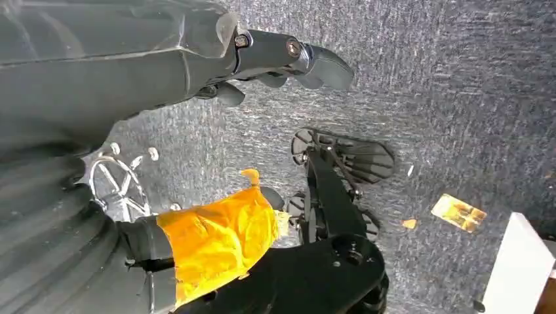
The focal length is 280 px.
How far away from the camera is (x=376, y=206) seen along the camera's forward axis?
658 millimetres

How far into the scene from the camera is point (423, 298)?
67.5 centimetres

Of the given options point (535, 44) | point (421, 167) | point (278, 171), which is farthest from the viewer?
point (278, 171)

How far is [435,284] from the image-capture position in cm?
65.0

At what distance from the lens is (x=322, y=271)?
0.845ft

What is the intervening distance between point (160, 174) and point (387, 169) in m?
0.743

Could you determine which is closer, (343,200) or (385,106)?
(343,200)

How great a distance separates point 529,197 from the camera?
1.697 ft

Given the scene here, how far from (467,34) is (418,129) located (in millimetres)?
185

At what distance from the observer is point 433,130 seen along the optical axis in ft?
1.829

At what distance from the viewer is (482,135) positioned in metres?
0.522

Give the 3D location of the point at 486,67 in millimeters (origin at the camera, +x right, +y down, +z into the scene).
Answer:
(361, -162, 492)

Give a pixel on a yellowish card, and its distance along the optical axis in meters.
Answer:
[459, 212], 0.579 meters

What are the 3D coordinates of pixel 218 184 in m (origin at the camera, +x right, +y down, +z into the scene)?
(-0.199, 0.081, 0.864)

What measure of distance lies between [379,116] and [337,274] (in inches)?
16.62

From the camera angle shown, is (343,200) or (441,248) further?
(441,248)

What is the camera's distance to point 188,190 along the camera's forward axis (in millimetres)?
932

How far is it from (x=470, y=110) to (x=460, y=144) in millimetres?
66
